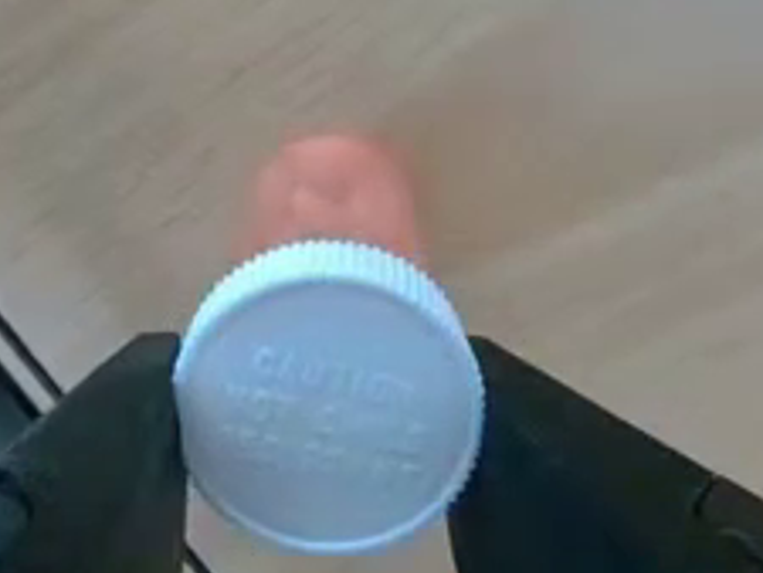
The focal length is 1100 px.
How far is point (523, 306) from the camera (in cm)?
15.8
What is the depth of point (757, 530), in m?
0.068
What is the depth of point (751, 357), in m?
0.158
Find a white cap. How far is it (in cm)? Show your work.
Pixel: (323, 394)
Edge pixels: (328, 242), (328, 554)
Size in pixels = 554 - 242 = 312 px
Real size ~ 2.7 cm
Depth = focal length * real size / size in pixels = 1100 * 2.7 / 312 = 9.5 cm
